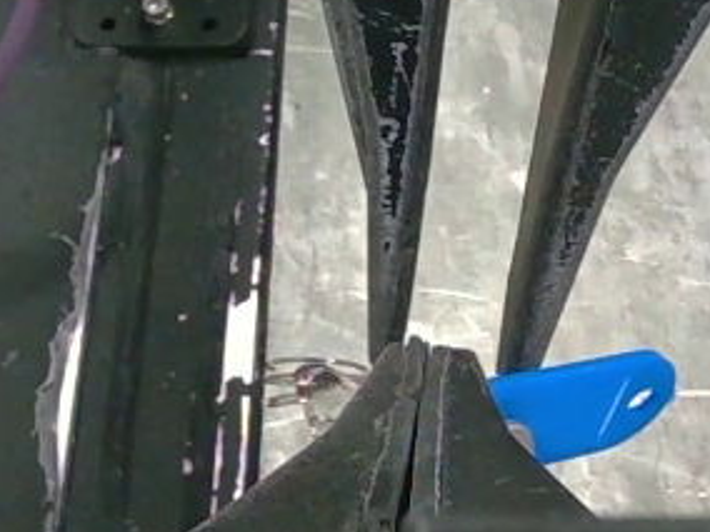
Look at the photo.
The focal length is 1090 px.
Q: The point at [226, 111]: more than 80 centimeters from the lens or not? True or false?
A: false
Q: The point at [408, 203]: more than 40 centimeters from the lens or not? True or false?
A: false
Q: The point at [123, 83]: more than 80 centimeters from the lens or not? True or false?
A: false
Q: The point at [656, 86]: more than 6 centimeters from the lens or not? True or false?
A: true
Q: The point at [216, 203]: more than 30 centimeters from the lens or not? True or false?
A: true
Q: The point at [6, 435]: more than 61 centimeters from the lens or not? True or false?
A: false
